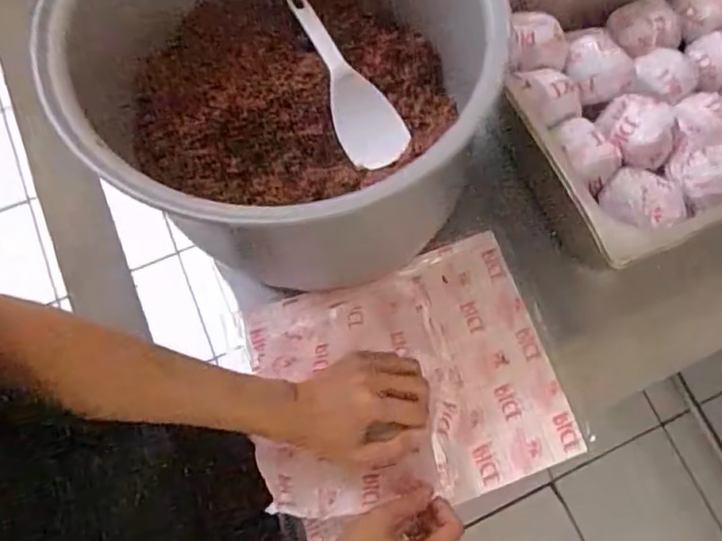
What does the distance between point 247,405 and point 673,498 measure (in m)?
1.261

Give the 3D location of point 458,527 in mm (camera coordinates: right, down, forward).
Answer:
(87, 225, 517)

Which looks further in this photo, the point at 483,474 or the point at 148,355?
the point at 483,474

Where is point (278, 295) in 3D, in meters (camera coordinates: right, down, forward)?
(-0.079, 0.027, 0.643)

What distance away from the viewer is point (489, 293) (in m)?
0.624

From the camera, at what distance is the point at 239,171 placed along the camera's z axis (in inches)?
25.56

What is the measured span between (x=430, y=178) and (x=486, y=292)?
0.131 meters

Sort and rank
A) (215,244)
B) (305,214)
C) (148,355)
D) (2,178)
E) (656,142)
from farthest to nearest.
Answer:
(2,178) > (215,244) > (656,142) > (148,355) > (305,214)

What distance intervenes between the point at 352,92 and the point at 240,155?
0.433ft

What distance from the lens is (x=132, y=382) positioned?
471 millimetres

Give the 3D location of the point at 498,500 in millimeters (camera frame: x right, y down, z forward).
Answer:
(319, 527, 1334)

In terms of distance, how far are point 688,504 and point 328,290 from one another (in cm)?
118.3

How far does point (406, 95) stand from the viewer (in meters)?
0.653

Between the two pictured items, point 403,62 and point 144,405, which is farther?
point 403,62

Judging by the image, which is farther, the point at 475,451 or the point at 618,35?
the point at 618,35

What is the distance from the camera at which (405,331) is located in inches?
24.08

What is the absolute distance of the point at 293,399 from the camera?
0.526 m

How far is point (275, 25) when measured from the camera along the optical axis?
2.112ft

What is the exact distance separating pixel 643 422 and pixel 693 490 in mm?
200

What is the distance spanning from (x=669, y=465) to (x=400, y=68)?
48.65 inches

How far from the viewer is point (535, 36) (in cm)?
59.6

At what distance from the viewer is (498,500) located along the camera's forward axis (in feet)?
4.379

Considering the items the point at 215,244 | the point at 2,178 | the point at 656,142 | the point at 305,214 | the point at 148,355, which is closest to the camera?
the point at 305,214
